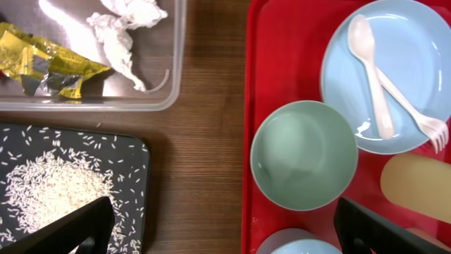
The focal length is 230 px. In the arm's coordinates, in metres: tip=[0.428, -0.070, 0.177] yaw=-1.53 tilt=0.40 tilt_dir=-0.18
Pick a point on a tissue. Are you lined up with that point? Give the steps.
Tissue: at (124, 20)
Going straight down, the gripper lands at: (210, 146)
Error right in the image ≈ -0.094 m
Error up in the image ≈ 0.138 m
Image right, in the arm's axes = (cos(yaw), sin(yaw)) = (cos(-1.53), sin(-1.53)) = (0.041, -0.999)
Image up, in the arm's axes = (-sin(yaw), cos(yaw)) = (0.999, 0.041)
Move = error right * image right + error up * image up = -0.094 * (0.041, -0.999) + 0.138 * (0.999, 0.041) = (0.134, 0.100) m
Target = tip + move = (0.428, -0.070) + (0.134, 0.100) = (0.562, 0.030) m
Distance to move = sqrt(0.134^2 + 0.100^2) = 0.167 m
Lined up (within 0.02 m)? 0.167 >= 0.02, so no
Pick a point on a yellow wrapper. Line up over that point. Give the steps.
Yellow wrapper: at (42, 63)
Going straight down, the gripper lands at: (210, 146)
Error right in the image ≈ -0.175 m
Error up in the image ≈ 0.089 m
Image right, in the arm's axes = (cos(yaw), sin(yaw)) = (cos(-1.53), sin(-1.53)) = (0.041, -0.999)
Image up, in the arm's axes = (-sin(yaw), cos(yaw)) = (0.999, 0.041)
Move = error right * image right + error up * image up = -0.175 * (0.041, -0.999) + 0.089 * (0.999, 0.041) = (0.082, 0.178) m
Target = tip + move = (0.428, -0.070) + (0.082, 0.178) = (0.510, 0.108) m
Distance to move = sqrt(0.082^2 + 0.178^2) = 0.196 m
Already lined up (within 0.02 m)? 0.196 >= 0.02, so no
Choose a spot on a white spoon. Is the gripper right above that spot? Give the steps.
White spoon: at (370, 63)
Going straight down, the gripper lands at: (210, 146)
Error right in the image ≈ 0.195 m
Error up in the image ≈ 0.104 m
Image right, in the arm's axes = (cos(yaw), sin(yaw)) = (cos(-1.53), sin(-1.53)) = (0.041, -0.999)
Image up, in the arm's axes = (-sin(yaw), cos(yaw)) = (0.999, 0.041)
Move = error right * image right + error up * image up = 0.195 * (0.041, -0.999) + 0.104 * (0.999, 0.041) = (0.112, -0.191) m
Target = tip + move = (0.428, -0.070) + (0.112, -0.191) = (0.540, -0.261) m
Distance to move = sqrt(0.112^2 + (-0.191)^2) = 0.221 m
Lined up (within 0.02 m)? 0.221 >= 0.02, so no
